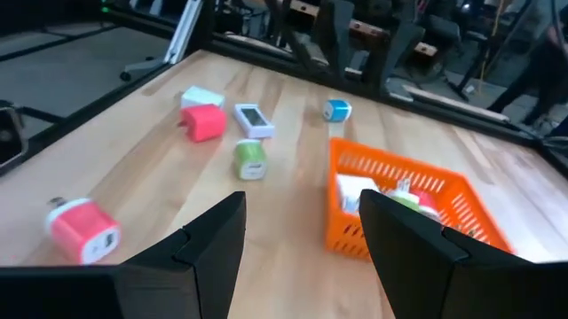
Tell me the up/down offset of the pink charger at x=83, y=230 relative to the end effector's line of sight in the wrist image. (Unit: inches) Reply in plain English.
The up/down offset of the pink charger at x=83, y=230 from the tool axis, in the gripper's own frame, is 2.1 inches down.
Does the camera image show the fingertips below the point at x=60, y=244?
No.
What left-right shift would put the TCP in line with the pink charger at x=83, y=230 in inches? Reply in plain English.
The horizontal offset in the image from the tool tip to the pink charger at x=83, y=230 is 5.4 inches to the left.
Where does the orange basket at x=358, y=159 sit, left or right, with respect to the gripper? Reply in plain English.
Relative to my fingers, the orange basket at x=358, y=159 is on my right.
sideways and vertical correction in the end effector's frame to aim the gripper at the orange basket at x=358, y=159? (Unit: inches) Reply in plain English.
To center the orange basket at x=358, y=159 on the tool axis, the gripper moves 2.8 inches to the right and 2.2 inches down.
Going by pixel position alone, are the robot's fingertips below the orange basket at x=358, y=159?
Yes.
